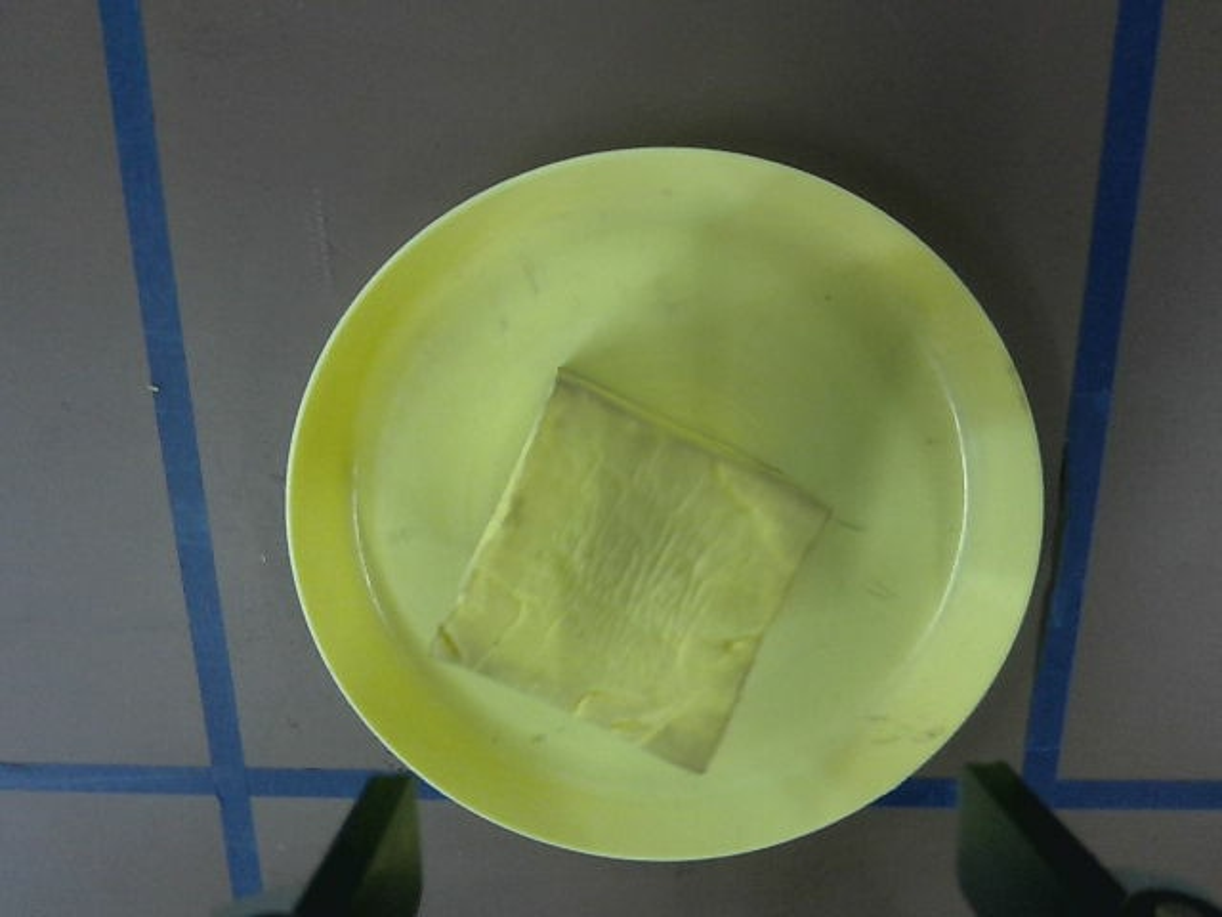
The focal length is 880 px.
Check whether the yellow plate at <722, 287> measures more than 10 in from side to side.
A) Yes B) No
B) No
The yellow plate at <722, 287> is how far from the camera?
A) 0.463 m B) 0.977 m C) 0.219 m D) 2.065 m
C) 0.219 m
